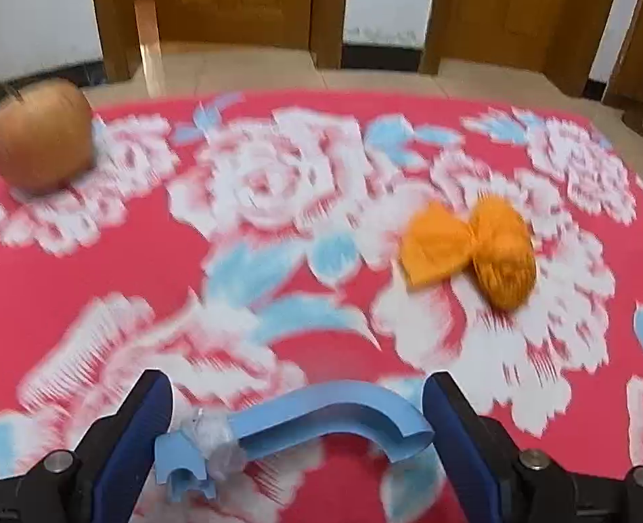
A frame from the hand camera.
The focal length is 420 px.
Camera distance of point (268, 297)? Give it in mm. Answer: approx. 176 mm
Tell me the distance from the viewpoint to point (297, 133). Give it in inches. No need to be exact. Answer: approx. 10 in
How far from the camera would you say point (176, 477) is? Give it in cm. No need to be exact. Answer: approx. 9 cm
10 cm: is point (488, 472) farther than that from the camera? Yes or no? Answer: no
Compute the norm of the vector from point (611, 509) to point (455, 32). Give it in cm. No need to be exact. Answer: approx. 213 cm
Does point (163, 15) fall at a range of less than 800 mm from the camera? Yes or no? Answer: no
